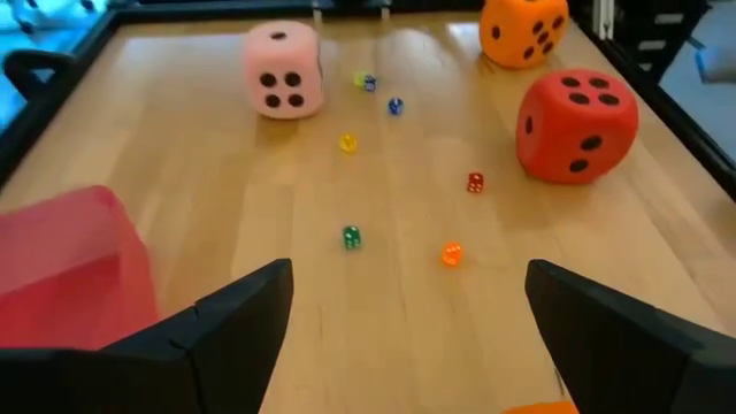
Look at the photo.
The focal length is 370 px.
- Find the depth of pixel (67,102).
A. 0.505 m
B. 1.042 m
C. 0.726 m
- A
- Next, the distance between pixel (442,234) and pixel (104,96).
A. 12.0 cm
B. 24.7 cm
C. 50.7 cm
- C
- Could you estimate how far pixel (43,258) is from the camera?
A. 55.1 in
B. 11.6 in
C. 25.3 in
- B
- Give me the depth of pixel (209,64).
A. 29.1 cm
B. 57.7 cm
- B
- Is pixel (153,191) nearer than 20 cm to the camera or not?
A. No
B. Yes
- A
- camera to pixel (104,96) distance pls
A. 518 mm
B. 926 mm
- A
